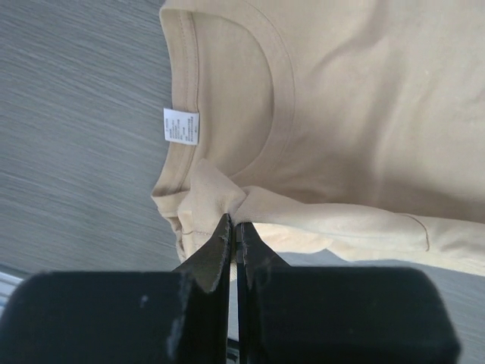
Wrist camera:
> With pixel columns counted from the left edge, is the centre column minus the tan cloth at (341, 109)'s column positive or negative?
negative
> If the tan cloth at (341, 109) were pushed directly away from the centre of the photo, which way would it move in the image, left or right?
right
